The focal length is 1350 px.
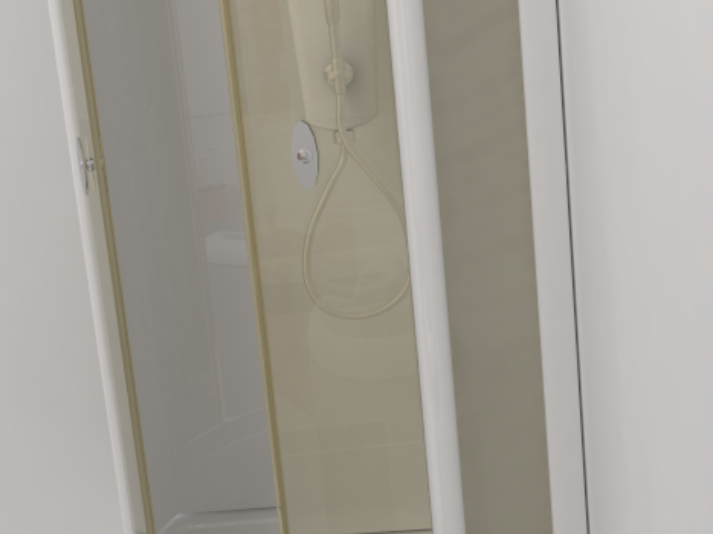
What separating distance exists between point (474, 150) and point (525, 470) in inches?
20.9

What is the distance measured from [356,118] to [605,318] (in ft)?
1.70

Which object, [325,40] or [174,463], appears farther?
[174,463]

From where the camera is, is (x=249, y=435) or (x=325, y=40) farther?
(x=249, y=435)

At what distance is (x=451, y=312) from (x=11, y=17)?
1.39 m

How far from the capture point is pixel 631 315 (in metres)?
1.68

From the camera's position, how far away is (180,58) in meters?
3.01

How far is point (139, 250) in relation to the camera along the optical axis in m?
3.06

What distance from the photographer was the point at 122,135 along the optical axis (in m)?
3.01

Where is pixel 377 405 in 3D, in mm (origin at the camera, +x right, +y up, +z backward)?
(35, -226, -2222)

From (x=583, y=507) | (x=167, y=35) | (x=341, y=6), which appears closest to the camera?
(x=341, y=6)

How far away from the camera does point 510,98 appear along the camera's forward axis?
7.07 ft

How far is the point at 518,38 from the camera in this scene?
214cm

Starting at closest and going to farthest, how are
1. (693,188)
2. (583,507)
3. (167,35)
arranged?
(693,188) → (583,507) → (167,35)

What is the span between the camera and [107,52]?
117 inches

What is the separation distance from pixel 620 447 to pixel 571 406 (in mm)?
387

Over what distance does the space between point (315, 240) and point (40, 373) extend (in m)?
1.22

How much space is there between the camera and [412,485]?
2.24 m

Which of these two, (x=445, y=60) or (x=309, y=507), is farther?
(x=309, y=507)

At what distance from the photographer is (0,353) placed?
315cm

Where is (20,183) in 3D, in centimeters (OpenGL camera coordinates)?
(-77, 19, -308)

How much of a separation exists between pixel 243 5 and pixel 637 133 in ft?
2.70

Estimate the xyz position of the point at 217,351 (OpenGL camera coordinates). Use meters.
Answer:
(-0.32, -0.19, -3.11)
